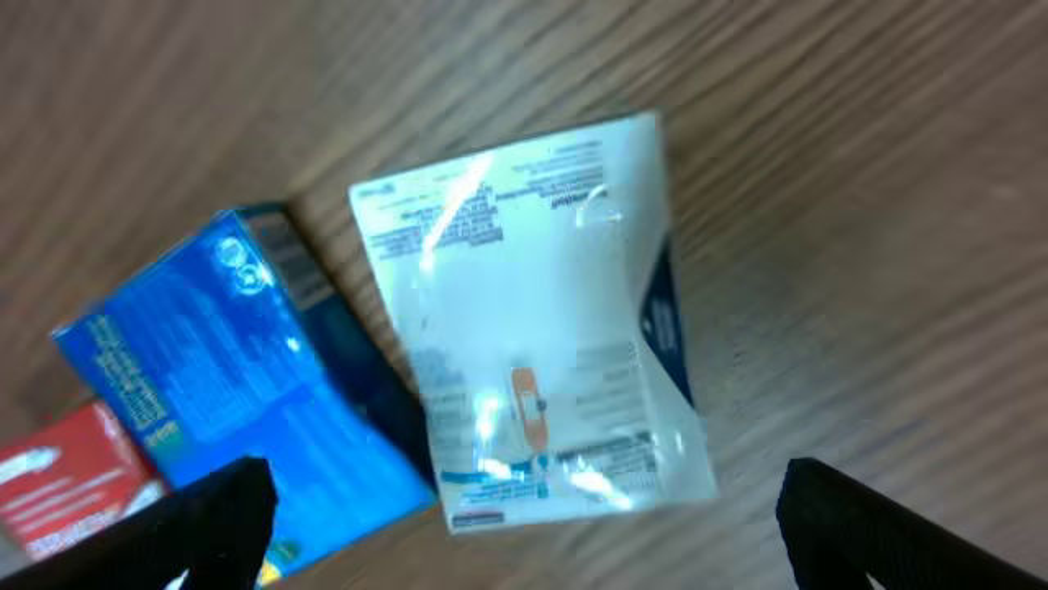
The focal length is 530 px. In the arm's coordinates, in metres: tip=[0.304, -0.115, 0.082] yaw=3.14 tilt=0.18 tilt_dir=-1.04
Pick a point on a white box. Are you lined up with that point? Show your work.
White box: at (541, 312)
Spot straight below the gripper: (537, 369)
Error right in the picture ~ 0.001 m
Error up in the picture ~ 0.017 m
Picture right, in the arm's axes = (cos(yaw), sin(yaw)) = (cos(3.14), sin(3.14)) = (-1.000, 0.002)
Picture up, in the arm's axes = (-sin(yaw), cos(yaw)) = (-0.002, -1.000)
Move = error right * picture right + error up * picture up = 0.001 * (-1.000, 0.002) + 0.017 * (-0.002, -1.000) = (-0.001, -0.017) m
Target = tip + move = (0.304, -0.115) + (-0.001, -0.017) = (0.303, -0.132) m
Length of the move = sqrt((-0.001)**2 + (-0.017)**2) = 0.017 m
Lined up (within 0.02 m)? 0.017 < 0.02, so yes
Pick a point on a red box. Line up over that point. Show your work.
Red box: at (66, 477)
Spot straight below the gripper: (537, 369)
Error right in the picture ~ -0.170 m
Error up in the picture ~ -0.055 m
Picture right, in the arm's axes = (cos(yaw), sin(yaw)) = (cos(3.14), sin(3.14)) = (-1.000, 0.002)
Picture up, in the arm's axes = (-sin(yaw), cos(yaw)) = (-0.002, -1.000)
Move = error right * picture right + error up * picture up = -0.170 * (-1.000, 0.002) + (-0.055) * (-0.002, -1.000) = (0.170, 0.055) m
Target = tip + move = (0.304, -0.115) + (0.170, 0.055) = (0.474, -0.060) m
Length of the move = sqrt(0.170**2 + 0.055**2) = 0.179 m
Lined up already (within 0.02 m)? 0.179 >= 0.02, so no
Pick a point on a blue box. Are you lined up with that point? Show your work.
Blue box: at (231, 377)
Spot straight below the gripper: (537, 369)
Error right in the picture ~ -0.098 m
Error up in the picture ~ -0.011 m
Picture right, in the arm's axes = (cos(yaw), sin(yaw)) = (cos(3.14), sin(3.14)) = (-1.000, 0.002)
Picture up, in the arm's axes = (-sin(yaw), cos(yaw)) = (-0.002, -1.000)
Move = error right * picture right + error up * picture up = -0.098 * (-1.000, 0.002) + (-0.011) * (-0.002, -1.000) = (0.098, 0.011) m
Target = tip + move = (0.304, -0.115) + (0.098, 0.011) = (0.402, -0.104) m
Length of the move = sqrt(0.098**2 + 0.011**2) = 0.099 m
Lined up (within 0.02 m)? 0.099 >= 0.02, so no
